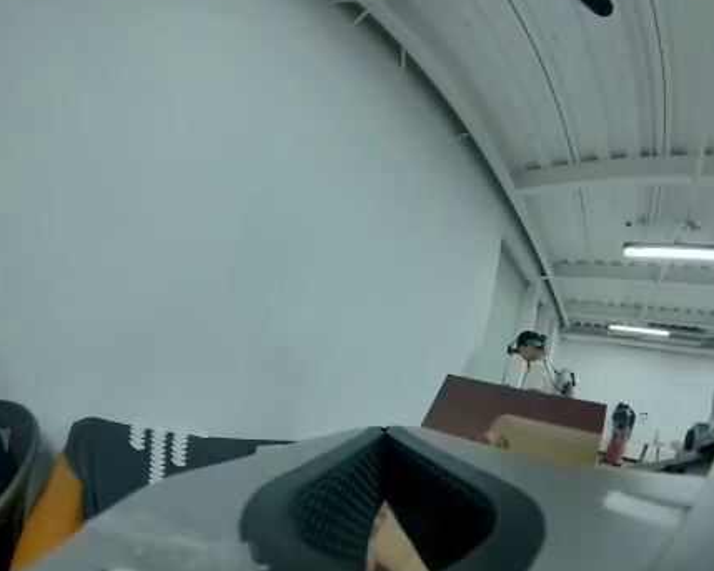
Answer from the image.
**Question:** What depth does the camera see pixel (x=370, y=140) at?
**Answer:** About 1.11 m

**Question:** Pixel (x=470, y=147) is how far from pixel (x=416, y=410)?
**Answer:** About 1.95 m

**Question:** How much distance lies between pixel (x=370, y=140) and pixel (x=521, y=325), point to point?
**Answer:** About 3.08 m

**Question:** Pixel (x=416, y=410) — depth?
**Answer:** About 1.33 m

**Question:** Depth of pixel (x=238, y=332) from the viewer?
**Answer:** About 0.77 m

**Question:** checking depth order, pixel (x=521, y=325) or pixel (x=516, y=183) nearer the camera?
**Answer:** Pixel (x=516, y=183)

**Question:** distance from camera to pixel (x=465, y=172)?
**Answer:** About 1.68 m

**Question:** Tell me the distance from the viewpoint to pixel (x=470, y=147).
**Answer:** About 1.75 m

